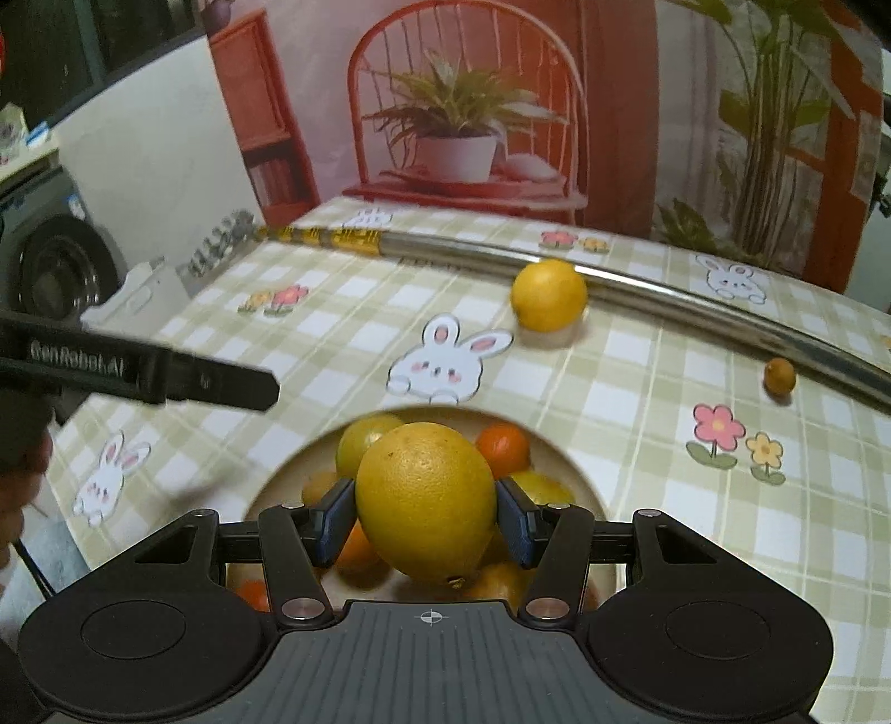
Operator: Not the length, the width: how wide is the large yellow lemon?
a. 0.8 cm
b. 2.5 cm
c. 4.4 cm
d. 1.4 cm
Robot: c. 4.4 cm
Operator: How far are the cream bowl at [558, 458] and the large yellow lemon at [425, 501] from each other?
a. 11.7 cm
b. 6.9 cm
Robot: a. 11.7 cm
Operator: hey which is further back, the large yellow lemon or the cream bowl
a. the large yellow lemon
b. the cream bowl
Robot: b. the cream bowl
